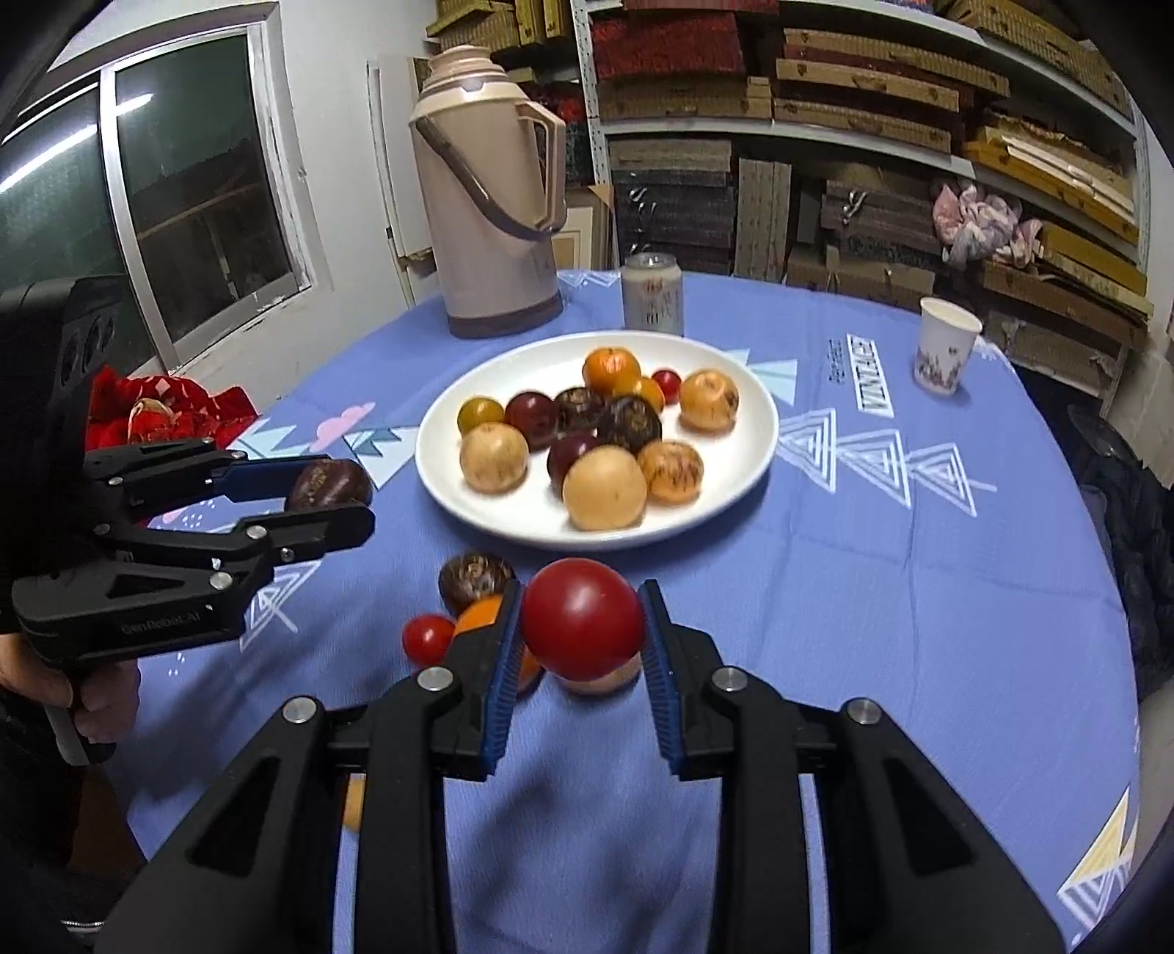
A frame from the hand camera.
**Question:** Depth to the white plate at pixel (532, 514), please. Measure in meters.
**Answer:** That's 0.278 m.

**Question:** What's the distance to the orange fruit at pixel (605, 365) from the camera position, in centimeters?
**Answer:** Around 34.1 cm.

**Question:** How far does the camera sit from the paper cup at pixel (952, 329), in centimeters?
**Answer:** About 29.8 cm from the camera.

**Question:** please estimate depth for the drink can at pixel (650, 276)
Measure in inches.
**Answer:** About 16.1 in.

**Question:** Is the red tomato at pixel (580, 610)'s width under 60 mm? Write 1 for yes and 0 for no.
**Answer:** 1

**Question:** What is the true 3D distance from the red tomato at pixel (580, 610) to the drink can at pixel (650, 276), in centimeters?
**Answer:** Around 39.5 cm.

